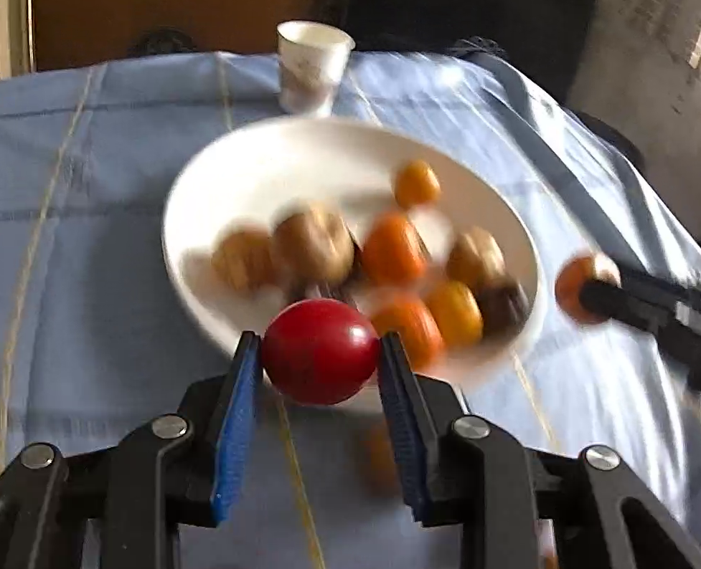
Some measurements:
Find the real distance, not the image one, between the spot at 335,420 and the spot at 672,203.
Roughly 1.59m in a straight line.
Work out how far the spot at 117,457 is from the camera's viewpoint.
It's 0.06m away.
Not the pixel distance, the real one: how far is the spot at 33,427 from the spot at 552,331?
0.34m or so.
